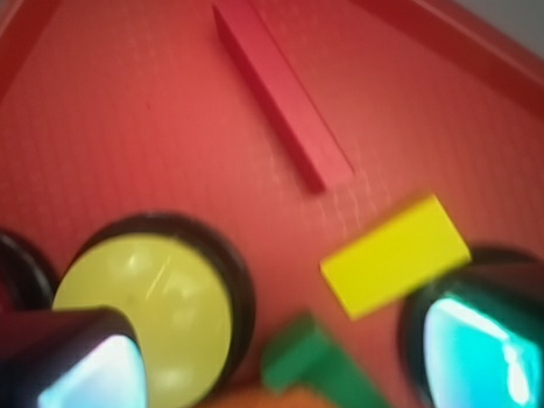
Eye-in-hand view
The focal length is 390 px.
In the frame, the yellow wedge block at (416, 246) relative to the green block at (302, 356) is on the right.
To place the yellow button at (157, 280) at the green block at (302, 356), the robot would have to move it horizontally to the right in the image.
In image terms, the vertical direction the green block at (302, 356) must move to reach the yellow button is up.
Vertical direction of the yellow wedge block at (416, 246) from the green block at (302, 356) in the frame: up
